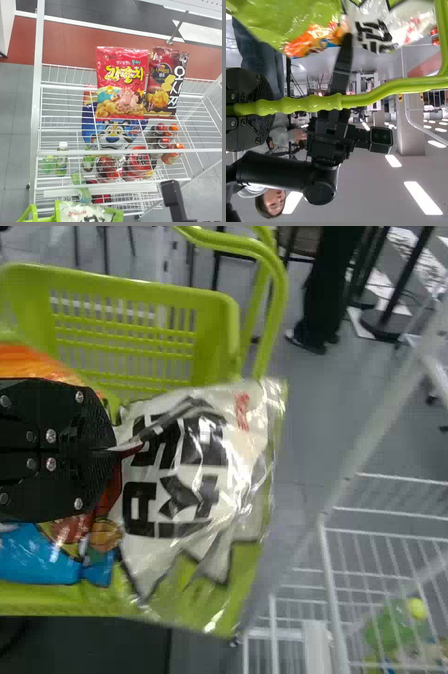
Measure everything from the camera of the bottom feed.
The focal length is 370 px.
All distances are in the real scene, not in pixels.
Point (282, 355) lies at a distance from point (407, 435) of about 2.5 feet.
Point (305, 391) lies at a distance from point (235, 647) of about 3.9 feet.
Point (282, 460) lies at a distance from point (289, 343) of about 2.8 feet.
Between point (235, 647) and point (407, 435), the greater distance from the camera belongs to point (407, 435).
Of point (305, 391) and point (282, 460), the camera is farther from point (305, 391).
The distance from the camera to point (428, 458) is 5.2 feet.
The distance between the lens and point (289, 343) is 6.7 feet.
